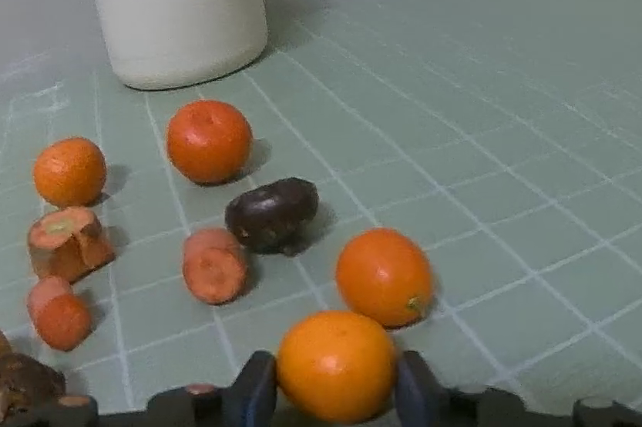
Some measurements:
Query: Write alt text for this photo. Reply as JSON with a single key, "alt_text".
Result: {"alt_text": "Orange fruits, a dark rounded item and cut orange pieces on a pale green surface with a grid of light lines, with a gripper at the bottom edge and a white container behind."}
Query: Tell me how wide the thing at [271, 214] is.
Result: 34mm
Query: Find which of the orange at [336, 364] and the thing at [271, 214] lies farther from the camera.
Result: the thing at [271, 214]
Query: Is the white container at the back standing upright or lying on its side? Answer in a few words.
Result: Standing upright
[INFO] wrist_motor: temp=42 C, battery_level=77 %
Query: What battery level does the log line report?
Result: The log line reports a battery level of 77 %.
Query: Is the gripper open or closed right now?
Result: The gripper's fingers are partly open, with a round orange fruit between them.
